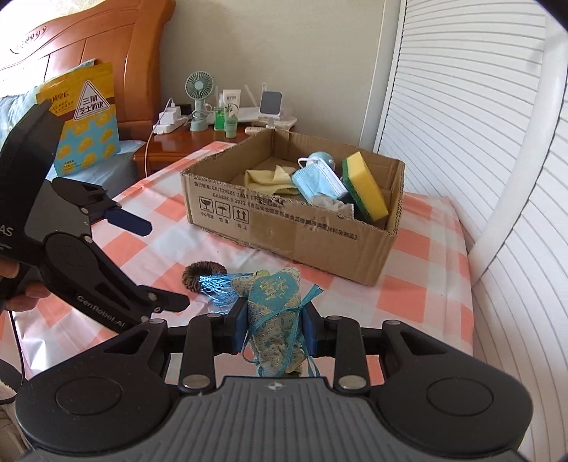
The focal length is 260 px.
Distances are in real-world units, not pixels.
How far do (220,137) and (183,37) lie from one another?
1.687 ft

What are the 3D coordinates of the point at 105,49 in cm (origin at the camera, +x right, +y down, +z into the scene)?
(-64.3, -73.8, 63.7)

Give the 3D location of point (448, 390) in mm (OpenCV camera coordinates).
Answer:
(42, 35, 46)

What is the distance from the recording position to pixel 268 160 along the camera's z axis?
49.1 centimetres

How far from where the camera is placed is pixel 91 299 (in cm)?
12.7

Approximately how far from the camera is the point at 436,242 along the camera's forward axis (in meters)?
0.354

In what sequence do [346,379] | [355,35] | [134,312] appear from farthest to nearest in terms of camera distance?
[355,35], [134,312], [346,379]

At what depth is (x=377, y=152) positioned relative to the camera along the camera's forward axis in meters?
0.963

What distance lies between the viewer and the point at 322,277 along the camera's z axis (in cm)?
29.3

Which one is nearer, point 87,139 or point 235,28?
point 87,139

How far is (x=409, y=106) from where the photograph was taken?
66.2 cm

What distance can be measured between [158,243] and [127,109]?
762mm

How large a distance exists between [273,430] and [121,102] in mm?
1056

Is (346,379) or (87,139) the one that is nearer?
(346,379)

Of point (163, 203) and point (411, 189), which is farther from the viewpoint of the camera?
point (411, 189)

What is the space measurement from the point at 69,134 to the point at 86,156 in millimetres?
97

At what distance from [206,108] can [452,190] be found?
793 millimetres

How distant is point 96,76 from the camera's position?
1.700 ft

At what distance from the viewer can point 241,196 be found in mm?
278

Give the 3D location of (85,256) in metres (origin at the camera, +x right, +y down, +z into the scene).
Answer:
(-0.125, 0.008, 0.142)

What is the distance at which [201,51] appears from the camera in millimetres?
805

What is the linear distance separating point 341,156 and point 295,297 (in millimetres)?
390

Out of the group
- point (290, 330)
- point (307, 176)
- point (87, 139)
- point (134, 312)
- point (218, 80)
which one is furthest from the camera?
point (218, 80)
